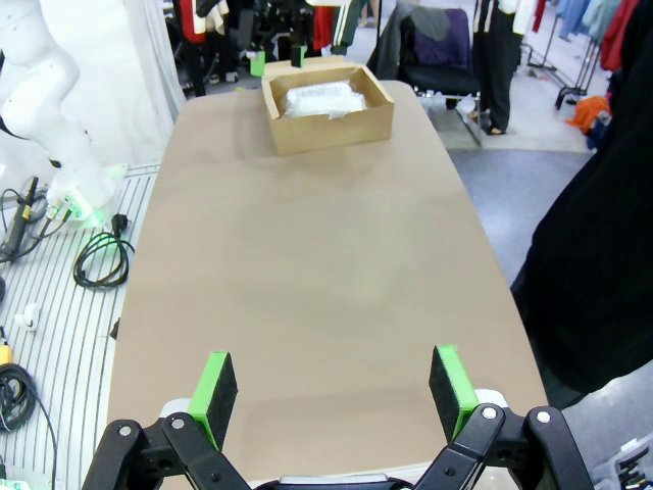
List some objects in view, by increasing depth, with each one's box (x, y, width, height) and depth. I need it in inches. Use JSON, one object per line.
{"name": "brown cardboard box", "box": [262, 63, 132, 92], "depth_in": 27.4}
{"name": "clear plastic package", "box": [283, 81, 84, 37], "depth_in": 29.7}
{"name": "black pants", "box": [472, 0, 50, 132], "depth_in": 73.6}
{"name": "gray jacket", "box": [367, 2, 83, 78], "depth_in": 75.4}
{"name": "black chair", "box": [398, 17, 84, 129], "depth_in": 75.9}
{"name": "purple cloth", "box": [414, 9, 58, 62], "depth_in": 79.9}
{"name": "orange cloth", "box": [565, 96, 45, 38], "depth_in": 89.8}
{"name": "black pants", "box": [207, 23, 30, 57], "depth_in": 97.1}
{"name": "metal clothing rack", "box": [522, 15, 78, 95], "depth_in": 99.4}

